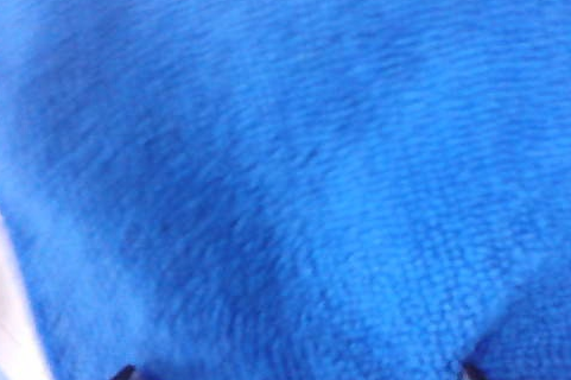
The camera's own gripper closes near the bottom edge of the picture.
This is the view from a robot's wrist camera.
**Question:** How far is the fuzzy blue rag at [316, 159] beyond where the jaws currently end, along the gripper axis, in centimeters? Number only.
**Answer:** 2.3

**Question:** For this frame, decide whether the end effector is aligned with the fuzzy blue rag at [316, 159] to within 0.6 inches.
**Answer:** No

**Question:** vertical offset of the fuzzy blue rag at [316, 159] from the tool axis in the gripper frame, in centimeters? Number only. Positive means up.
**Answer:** 3.0

